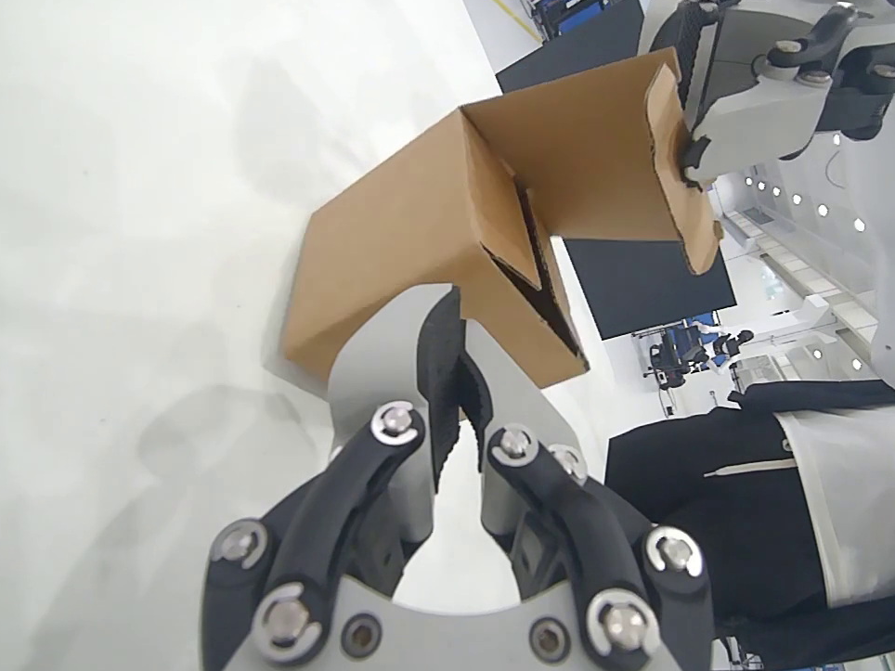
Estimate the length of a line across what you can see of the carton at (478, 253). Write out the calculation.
Physical size ≈ 15.3 cm
Opposite edges: (287, 307), (702, 190)
Apparent size = sqrt((702 - 287)^2 + (307 - 190)^2) = 431 px
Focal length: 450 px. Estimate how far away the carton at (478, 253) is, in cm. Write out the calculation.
Depth = focal length * physical size / apparent size = 450 * 15.3 / 431 = 16.0 cm
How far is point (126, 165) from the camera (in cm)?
13.6
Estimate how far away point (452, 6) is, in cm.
49.0
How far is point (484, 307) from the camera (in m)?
0.15
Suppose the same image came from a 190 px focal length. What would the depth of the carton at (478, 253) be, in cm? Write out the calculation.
Depth = focal length * physical size / apparent size = 190 * 15.3 / 431 = 6.7 cm
